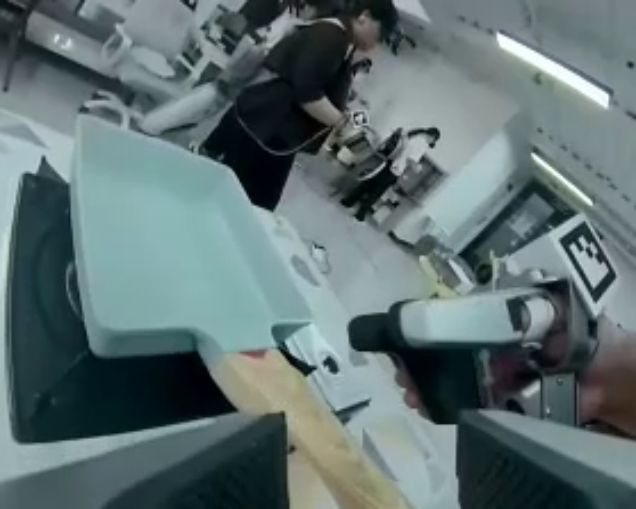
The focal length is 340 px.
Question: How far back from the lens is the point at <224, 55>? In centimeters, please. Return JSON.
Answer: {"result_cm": 237.9}

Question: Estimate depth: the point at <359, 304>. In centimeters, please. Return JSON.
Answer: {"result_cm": 268.0}

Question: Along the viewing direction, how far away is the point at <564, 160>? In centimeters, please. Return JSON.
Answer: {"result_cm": 404.7}

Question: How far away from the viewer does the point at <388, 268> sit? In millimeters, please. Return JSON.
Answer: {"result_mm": 3845}

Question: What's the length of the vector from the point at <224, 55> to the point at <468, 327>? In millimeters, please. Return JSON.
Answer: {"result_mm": 2805}

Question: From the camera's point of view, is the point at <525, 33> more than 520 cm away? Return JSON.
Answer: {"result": false}

